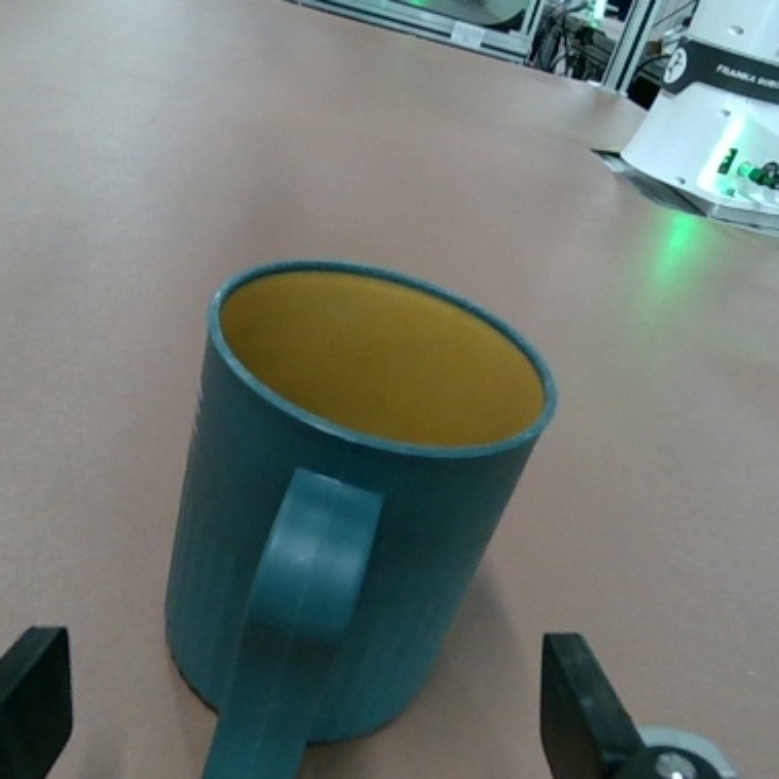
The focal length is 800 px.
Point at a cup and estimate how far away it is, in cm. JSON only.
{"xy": [374, 413], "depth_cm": 21.9}
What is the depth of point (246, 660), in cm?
14.2
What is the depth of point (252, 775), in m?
0.155
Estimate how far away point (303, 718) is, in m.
0.147
